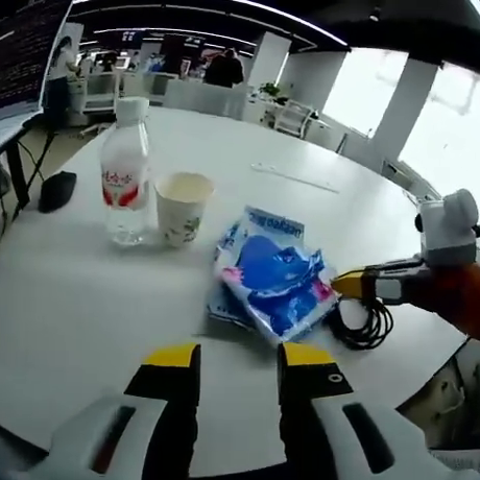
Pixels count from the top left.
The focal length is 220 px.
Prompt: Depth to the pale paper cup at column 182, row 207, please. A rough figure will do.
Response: about 22 centimeters

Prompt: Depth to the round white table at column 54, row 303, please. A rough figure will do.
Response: about 17 centimeters

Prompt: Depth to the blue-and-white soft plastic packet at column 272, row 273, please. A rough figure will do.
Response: about 26 centimeters

